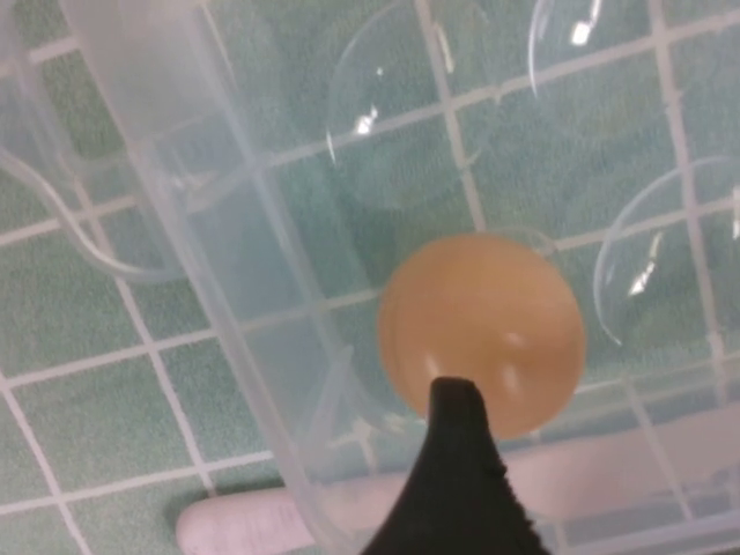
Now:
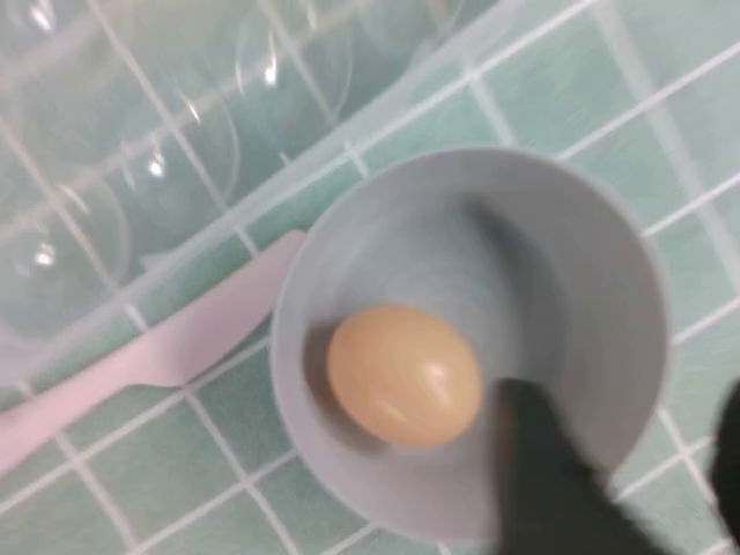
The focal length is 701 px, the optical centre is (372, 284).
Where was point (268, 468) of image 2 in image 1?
out of view
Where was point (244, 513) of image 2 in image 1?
out of view
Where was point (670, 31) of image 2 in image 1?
out of view
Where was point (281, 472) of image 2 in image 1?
out of view
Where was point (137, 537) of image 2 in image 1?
out of view
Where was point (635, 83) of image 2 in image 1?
out of view
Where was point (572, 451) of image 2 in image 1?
on the gripper
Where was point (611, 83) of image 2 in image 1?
out of view
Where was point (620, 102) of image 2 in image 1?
out of view
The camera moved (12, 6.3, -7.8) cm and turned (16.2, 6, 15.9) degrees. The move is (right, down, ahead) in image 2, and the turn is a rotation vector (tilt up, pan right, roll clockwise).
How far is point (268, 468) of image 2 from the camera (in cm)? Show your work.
In image 1: out of view, so can't triangulate
Depth by eye ~ 26.4 cm
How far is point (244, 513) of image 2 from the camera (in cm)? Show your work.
In image 1: out of view, so can't triangulate
Depth by eye ~ 26.5 cm
